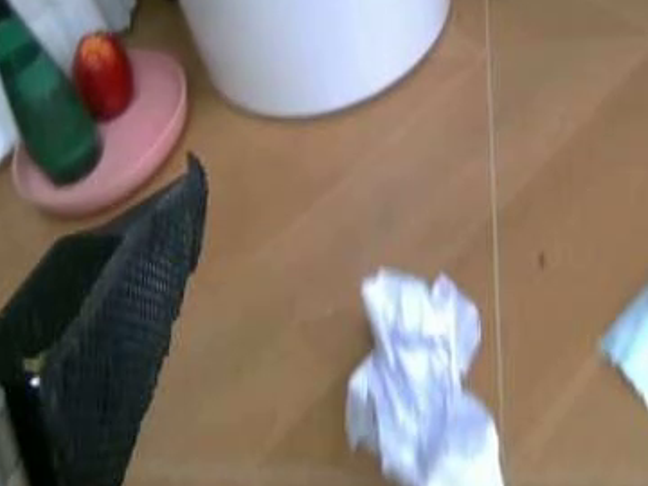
Input: Compute the depth of the spot at <609, 351> in camera coordinates. Use centimeters. Round it. Return JSON.
Output: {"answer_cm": 45}
Input: How distant is the crumpled white paper wad at <418, 386> from the spot at <342, 31>? Use centimeters. Round it. Return JSON.
Output: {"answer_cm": 32}
Input: is the crumpled white paper wad at <418, 386> further away than 30 cm from cam
Return JSON.
Output: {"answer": true}
